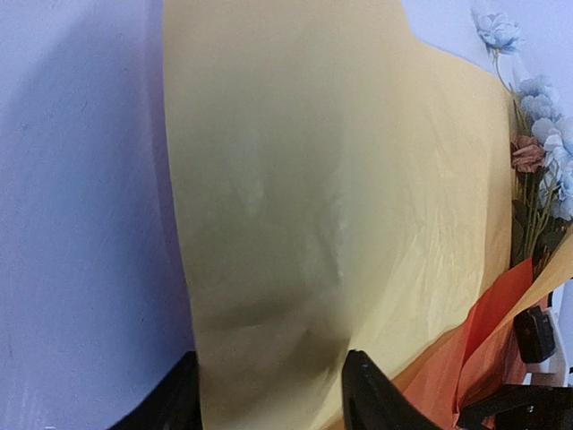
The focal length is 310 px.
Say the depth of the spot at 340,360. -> 12.4 cm
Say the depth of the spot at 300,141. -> 11.8 cm
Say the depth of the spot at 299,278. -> 11.4 cm
